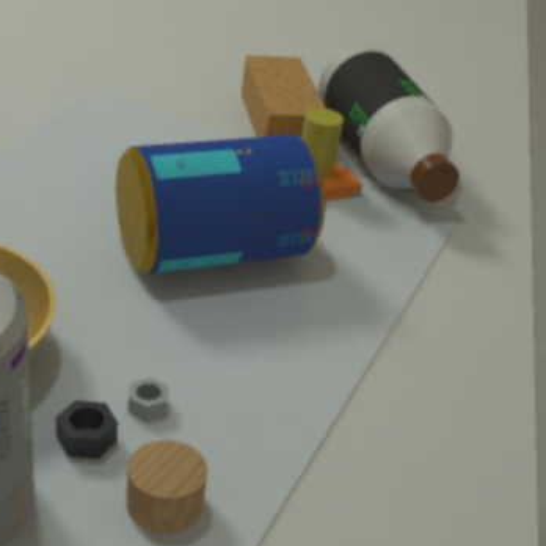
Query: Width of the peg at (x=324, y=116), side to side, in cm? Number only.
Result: 2.6
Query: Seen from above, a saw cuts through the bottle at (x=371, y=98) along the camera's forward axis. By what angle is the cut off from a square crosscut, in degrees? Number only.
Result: 73
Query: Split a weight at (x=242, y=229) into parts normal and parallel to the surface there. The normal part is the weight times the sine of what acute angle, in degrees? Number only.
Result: 5
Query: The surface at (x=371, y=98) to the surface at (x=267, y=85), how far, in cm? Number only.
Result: 8.8
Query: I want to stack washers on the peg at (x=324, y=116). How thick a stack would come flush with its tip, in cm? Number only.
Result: 4.1
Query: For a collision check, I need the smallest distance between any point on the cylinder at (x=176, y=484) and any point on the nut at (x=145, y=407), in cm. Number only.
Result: 3.7
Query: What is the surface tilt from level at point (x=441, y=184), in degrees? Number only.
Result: 90
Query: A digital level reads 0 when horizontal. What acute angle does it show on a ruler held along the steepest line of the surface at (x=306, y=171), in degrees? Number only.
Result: 37
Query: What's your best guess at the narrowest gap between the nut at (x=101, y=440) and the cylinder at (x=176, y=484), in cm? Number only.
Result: 2.3
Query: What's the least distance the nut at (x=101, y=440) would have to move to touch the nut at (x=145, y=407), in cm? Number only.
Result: 1.3
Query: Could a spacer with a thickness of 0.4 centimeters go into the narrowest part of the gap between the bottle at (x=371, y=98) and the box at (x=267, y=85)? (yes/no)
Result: yes
